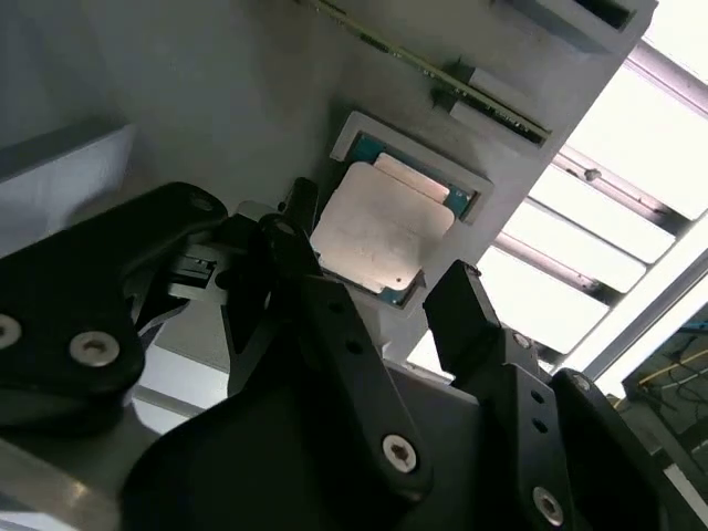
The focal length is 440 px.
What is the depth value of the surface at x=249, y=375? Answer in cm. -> 9.6
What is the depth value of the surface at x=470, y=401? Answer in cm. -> 9.2
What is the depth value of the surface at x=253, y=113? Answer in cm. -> 15.4
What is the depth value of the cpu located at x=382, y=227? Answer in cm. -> 15.9
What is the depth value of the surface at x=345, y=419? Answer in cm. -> 6.5
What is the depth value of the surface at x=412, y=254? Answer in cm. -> 16.4
